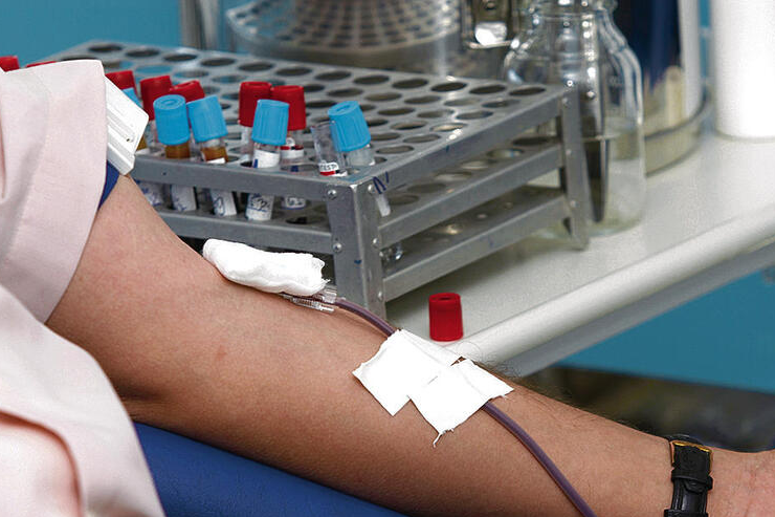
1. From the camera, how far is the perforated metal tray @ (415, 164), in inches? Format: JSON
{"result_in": 41.4}
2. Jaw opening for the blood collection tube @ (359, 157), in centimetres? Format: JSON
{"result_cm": 1.7}
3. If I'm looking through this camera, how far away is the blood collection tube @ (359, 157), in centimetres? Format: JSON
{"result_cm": 104.9}
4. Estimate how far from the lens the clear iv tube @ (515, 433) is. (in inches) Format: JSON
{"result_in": 38.0}
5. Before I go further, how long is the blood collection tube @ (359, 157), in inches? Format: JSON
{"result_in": 3.3}
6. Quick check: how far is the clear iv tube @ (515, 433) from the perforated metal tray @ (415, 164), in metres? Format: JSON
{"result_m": 0.164}
